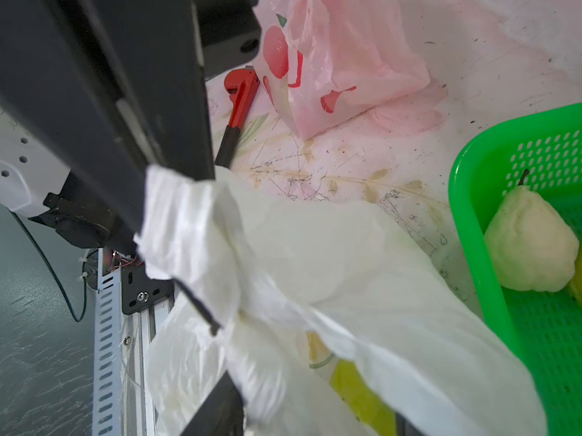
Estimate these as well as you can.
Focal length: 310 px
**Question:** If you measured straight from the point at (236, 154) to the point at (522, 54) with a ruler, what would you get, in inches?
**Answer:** 16 inches.

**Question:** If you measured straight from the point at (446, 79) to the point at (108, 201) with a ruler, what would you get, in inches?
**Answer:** 18 inches.

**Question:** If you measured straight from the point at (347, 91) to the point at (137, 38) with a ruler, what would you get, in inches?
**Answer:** 13 inches.

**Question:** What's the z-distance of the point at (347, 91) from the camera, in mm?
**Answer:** 352 millimeters.

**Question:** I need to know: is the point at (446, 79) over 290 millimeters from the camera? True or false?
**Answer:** True.

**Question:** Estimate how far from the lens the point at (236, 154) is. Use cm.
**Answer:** 48 centimeters.

